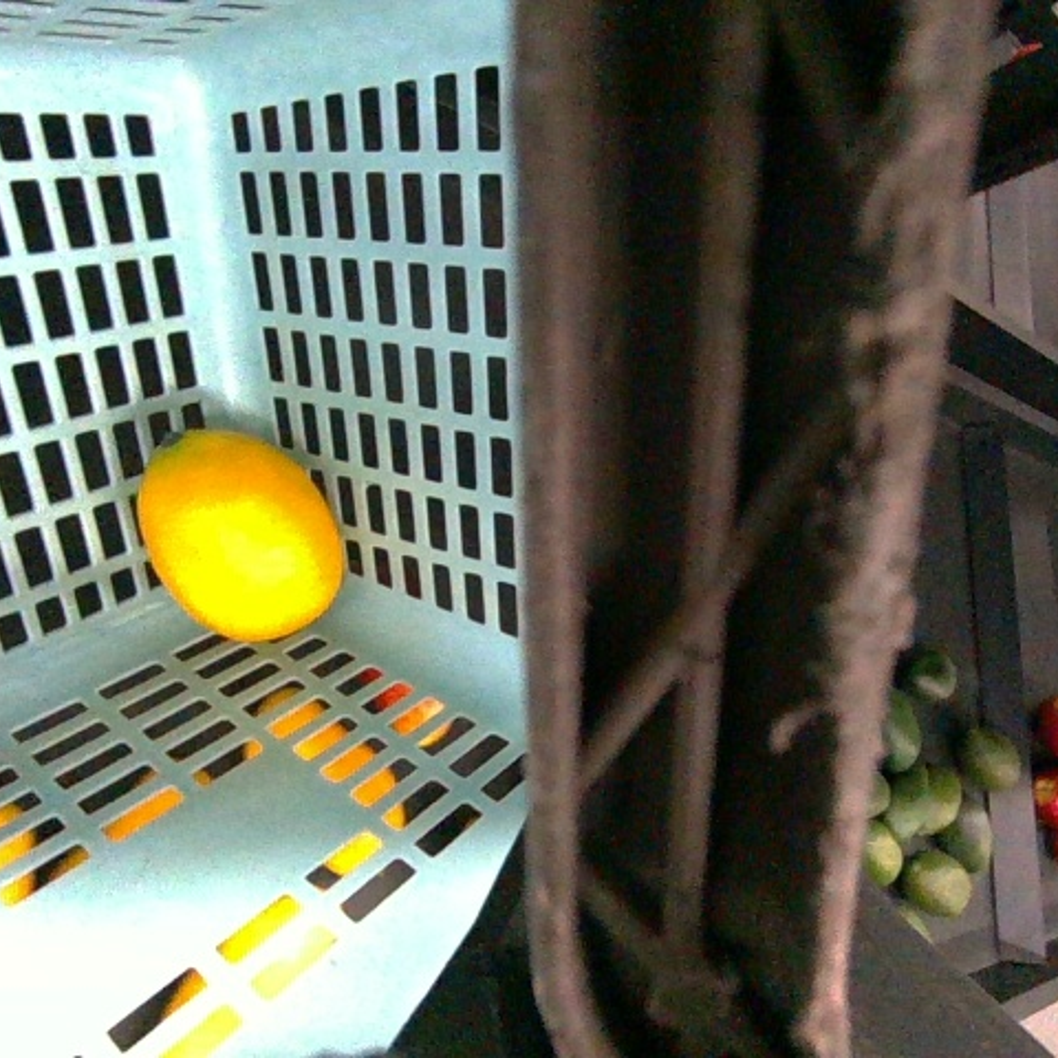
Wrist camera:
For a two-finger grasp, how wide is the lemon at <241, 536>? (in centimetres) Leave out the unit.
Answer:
5.7
